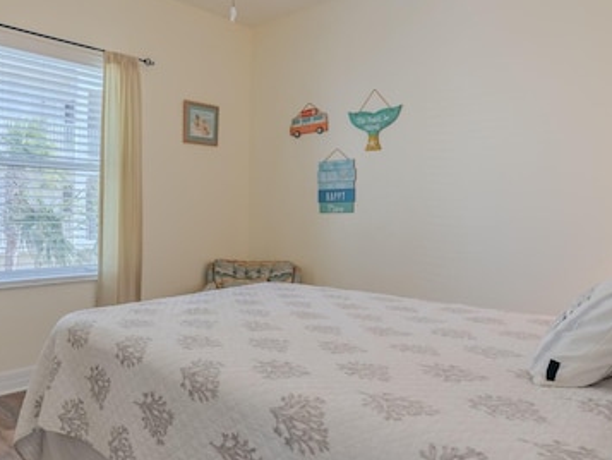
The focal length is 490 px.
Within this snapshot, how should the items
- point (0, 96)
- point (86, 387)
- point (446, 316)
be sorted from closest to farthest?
point (86, 387) < point (446, 316) < point (0, 96)

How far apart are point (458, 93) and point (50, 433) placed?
282 cm

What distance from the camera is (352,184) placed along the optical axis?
3588 mm

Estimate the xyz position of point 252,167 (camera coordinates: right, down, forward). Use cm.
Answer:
(-47, -52, 420)

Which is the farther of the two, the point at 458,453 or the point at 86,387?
the point at 86,387

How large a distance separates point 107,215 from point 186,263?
78 centimetres

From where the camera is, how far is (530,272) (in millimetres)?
2890

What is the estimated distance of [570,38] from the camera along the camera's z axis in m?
2.80

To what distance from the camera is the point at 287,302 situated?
2118 millimetres

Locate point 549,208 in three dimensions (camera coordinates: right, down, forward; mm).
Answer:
(1288, -103, 2847)

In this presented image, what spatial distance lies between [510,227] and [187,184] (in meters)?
2.23

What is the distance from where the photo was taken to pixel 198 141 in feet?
12.5

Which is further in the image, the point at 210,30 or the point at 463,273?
the point at 210,30

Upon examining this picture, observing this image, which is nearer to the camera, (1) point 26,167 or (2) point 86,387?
(2) point 86,387

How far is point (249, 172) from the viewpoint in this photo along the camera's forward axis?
13.8ft

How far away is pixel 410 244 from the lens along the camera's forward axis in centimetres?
332

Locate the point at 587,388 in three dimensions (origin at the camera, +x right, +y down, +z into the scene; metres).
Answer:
(0.62, 0.36, 1.17)

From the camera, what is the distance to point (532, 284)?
9.46 feet

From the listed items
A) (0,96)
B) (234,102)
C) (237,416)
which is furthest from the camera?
(234,102)

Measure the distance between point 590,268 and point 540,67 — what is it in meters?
1.10

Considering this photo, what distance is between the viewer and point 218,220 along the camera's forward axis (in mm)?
3986

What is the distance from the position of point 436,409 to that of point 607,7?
8.32ft

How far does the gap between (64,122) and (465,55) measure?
98.5 inches
